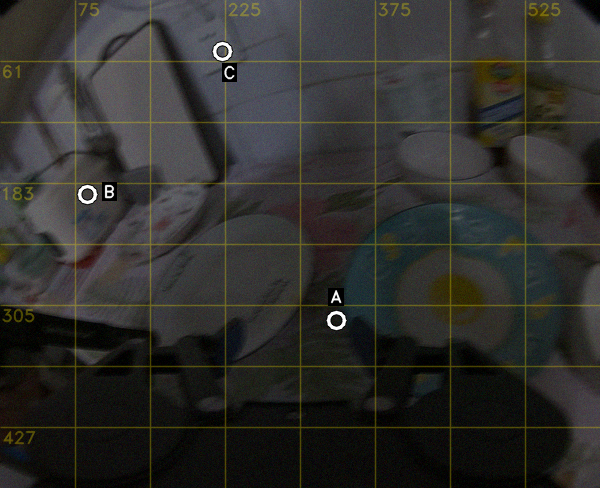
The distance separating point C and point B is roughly 44.1 cm.
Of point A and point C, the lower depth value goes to point A.
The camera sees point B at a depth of 50.8 cm.
